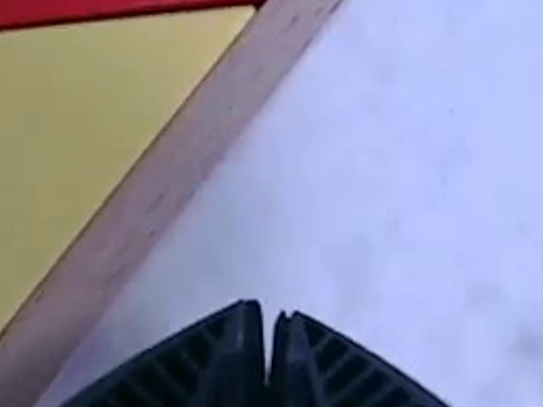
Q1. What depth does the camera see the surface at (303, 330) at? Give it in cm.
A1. about 12.3 cm

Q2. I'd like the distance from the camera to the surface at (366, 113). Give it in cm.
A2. about 15.3 cm

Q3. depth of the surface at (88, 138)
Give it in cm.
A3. about 14.1 cm

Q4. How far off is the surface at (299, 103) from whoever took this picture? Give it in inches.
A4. about 6.0 in

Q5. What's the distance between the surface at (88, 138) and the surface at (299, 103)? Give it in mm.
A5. about 34 mm

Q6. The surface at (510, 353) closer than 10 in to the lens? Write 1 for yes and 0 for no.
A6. 1

